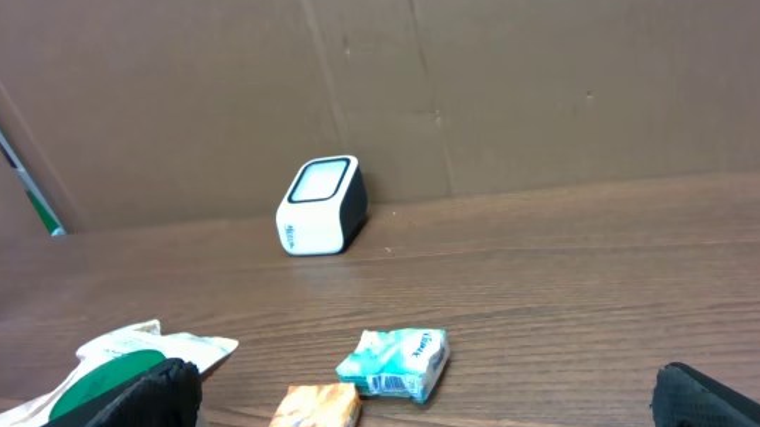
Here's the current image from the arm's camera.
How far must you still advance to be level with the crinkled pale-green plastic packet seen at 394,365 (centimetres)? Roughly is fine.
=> 18 centimetres
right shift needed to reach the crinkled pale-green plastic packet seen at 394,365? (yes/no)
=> no
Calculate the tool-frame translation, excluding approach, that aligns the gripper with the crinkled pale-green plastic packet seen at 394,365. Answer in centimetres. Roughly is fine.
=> 3 centimetres left / 16 centimetres down
